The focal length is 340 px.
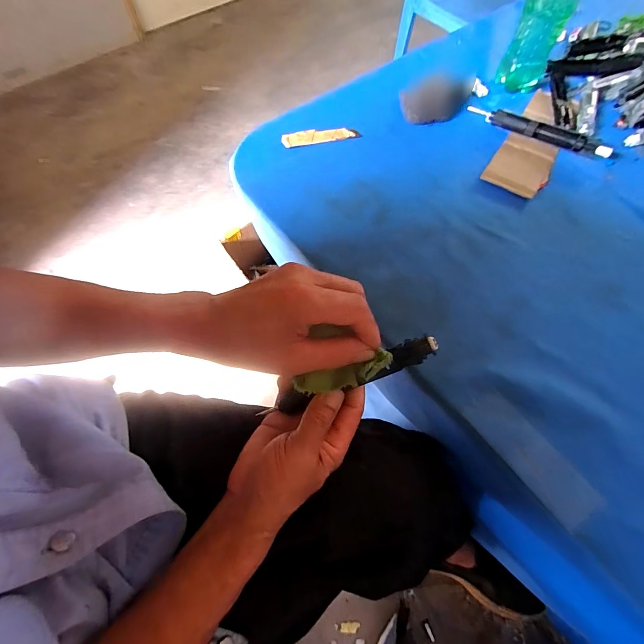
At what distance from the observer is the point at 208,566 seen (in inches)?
9.70

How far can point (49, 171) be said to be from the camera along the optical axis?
1365 mm

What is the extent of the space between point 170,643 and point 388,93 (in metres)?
0.64

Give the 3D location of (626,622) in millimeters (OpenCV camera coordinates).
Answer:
(245, 242, 275)

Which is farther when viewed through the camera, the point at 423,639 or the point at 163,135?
the point at 163,135

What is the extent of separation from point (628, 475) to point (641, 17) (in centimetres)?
71.7

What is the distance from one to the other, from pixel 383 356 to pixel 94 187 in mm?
1494

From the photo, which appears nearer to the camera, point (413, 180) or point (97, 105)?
point (413, 180)

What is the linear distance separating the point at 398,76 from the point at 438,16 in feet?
3.06

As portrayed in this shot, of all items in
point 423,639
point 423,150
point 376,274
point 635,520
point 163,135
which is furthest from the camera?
point 163,135

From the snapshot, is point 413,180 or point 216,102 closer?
point 413,180

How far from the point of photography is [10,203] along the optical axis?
1256 mm

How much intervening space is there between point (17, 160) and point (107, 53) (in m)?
0.76

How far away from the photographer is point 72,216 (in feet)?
4.09

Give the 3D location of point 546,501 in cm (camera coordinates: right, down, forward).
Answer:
(18.0, 14.4, 27.4)

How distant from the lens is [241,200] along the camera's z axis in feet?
4.25

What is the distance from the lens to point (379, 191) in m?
0.43

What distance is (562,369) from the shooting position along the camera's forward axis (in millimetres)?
328

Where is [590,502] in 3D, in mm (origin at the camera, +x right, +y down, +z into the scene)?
(211, 142, 268)

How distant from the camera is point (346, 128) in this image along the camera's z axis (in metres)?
0.48

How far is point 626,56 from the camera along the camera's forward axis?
1.661 feet

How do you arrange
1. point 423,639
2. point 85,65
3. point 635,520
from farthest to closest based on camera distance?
point 85,65 → point 423,639 → point 635,520

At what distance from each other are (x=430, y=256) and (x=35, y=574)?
42.8 cm
